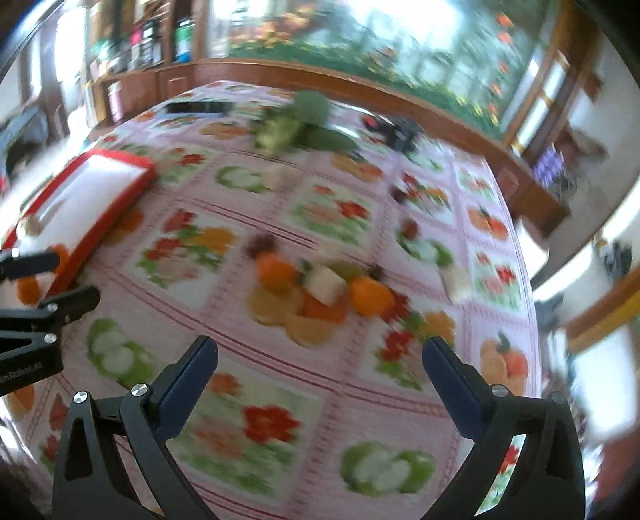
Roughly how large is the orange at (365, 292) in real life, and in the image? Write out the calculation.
True size ≈ 3.8 cm
Edges: (353, 280), (384, 311)
Apparent size = √((384 - 353)² + (311 - 280)²) = 44 px
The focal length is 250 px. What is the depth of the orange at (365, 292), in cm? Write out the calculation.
Depth = focal length × true size / apparent size = 250 × 3.8 / 44 = 21.6 cm
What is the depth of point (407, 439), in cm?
15.7
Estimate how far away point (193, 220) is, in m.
0.239
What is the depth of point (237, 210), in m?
0.258
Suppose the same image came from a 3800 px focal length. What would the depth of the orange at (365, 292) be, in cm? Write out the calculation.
Depth = focal length × true size / apparent size = 3800 × 3.8 / 44 = 328.2 cm
